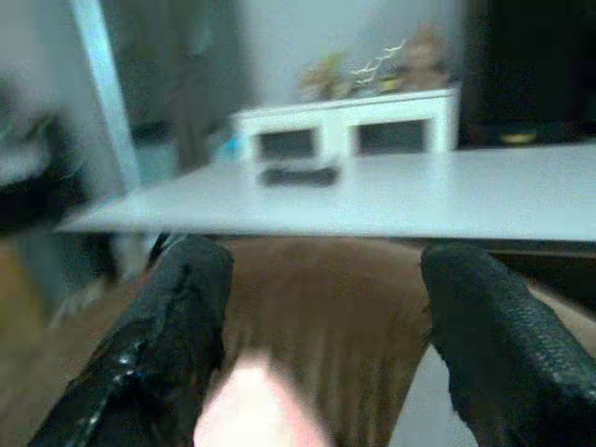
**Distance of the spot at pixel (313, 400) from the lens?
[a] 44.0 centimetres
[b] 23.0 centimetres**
[a]

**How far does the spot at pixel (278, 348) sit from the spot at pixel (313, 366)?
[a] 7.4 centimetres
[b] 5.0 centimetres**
[b]

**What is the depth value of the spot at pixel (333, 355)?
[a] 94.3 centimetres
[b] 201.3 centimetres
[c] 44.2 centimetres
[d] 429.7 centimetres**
[c]

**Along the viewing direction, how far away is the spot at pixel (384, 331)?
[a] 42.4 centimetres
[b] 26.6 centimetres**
[a]

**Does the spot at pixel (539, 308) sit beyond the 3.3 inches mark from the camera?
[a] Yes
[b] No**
[b]

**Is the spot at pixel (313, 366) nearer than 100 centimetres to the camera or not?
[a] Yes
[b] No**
[a]

